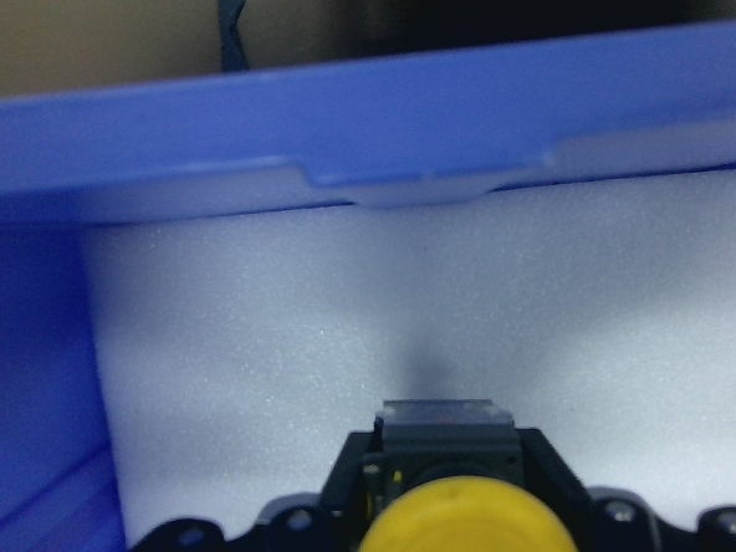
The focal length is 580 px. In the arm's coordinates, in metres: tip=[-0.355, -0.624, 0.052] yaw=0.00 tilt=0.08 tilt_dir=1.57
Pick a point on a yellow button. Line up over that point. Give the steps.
Yellow button: at (463, 514)
Spot straight below the gripper: (436, 422)
Gap right in the image ≈ 0.001 m
Gap up in the image ≈ 0.009 m, after correcting for the viewing angle (in raw pixels, the point is below the landing spot)
Image right, in the arm's axes = (cos(yaw), sin(yaw)) = (cos(0.00), sin(0.00)) = (1.000, 0.000)
Image up, in the arm's axes = (-sin(yaw), cos(yaw)) = (0.000, 1.000)
Move = gap right × image right + gap up × image up = 0.001 × (1.000, 0.000) + 0.009 × (0.000, 1.000) = (0.001, 0.009) m
New position = tip + move = (-0.355, -0.624) + (0.001, 0.009) = (-0.354, -0.615) m
Length of the move = √(0.001² + 0.009²) = 0.009 m
Lined up to begin with (within 0.02 m)? 0.009 < 0.02, so yes
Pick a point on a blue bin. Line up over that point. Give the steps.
Blue bin: at (465, 123)
Spot straight below the gripper: (436, 422)
Gap right in the image ≈ -0.002 m
Gap up in the image ≈ 0.076 m
Image right, in the arm's axes = (cos(yaw), sin(yaw)) = (cos(0.00), sin(0.00)) = (1.000, 0.000)
Image up, in the arm's axes = (-sin(yaw), cos(yaw)) = (0.000, 1.000)
Move = gap right × image right + gap up × image up = -0.002 × (1.000, 0.000) + 0.076 × (0.000, 1.000) = (-0.002, 0.076) m
New position = tip + move = (-0.355, -0.624) + (-0.002, 0.076) = (-0.357, -0.548) m
Length of the move = √((-0.002)² + 0.076²) = 0.076 m
Lined up to begin with (within 0.02 m)? 0.076 ≥ 0.02, so no
